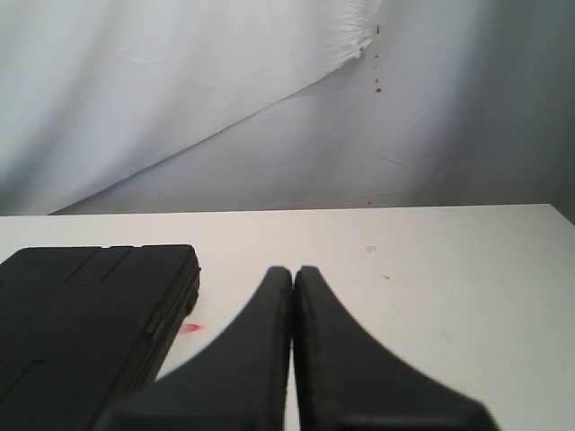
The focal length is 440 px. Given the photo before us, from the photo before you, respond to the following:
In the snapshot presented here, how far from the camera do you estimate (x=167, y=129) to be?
907 millimetres

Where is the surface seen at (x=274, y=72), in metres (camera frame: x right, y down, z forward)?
(-0.023, -0.240, 0.849)

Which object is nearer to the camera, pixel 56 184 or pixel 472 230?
pixel 472 230

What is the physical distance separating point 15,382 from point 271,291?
329 mm

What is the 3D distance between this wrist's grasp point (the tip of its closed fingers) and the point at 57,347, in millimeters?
323

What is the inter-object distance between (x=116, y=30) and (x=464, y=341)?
76.7 centimetres

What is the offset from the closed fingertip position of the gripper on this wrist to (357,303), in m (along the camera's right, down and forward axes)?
(0.075, 0.081, 0.362)

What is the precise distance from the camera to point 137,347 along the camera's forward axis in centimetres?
37.1

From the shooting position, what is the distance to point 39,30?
2.696ft

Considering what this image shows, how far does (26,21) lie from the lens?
81.5 centimetres

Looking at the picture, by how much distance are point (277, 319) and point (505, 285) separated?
1.602ft

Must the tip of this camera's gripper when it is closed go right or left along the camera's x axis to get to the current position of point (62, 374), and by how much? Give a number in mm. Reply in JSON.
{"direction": "left", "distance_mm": 171}

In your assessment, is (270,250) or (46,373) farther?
(270,250)

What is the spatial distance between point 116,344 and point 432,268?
1.177 ft

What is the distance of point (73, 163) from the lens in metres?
0.94

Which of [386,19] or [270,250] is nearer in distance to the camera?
[270,250]

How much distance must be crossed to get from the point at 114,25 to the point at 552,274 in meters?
0.80

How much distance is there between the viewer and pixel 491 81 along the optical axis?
844 mm

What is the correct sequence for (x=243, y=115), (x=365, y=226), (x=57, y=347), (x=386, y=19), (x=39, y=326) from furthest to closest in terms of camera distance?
(x=243, y=115) → (x=386, y=19) → (x=365, y=226) → (x=39, y=326) → (x=57, y=347)

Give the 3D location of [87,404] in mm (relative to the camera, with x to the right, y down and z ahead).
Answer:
(-139, 144, 312)

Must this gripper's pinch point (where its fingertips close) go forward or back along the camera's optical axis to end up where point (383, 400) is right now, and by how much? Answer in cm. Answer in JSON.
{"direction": "back", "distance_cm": 6.3}

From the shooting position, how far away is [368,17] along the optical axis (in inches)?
31.73

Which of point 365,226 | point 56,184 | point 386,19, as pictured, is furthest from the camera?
point 56,184

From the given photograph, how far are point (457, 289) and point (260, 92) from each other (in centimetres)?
54.0

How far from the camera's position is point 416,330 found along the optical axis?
17.34 inches

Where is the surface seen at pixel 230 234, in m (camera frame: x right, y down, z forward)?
(-0.081, 0.054, 0.643)

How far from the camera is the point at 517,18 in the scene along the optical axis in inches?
31.41
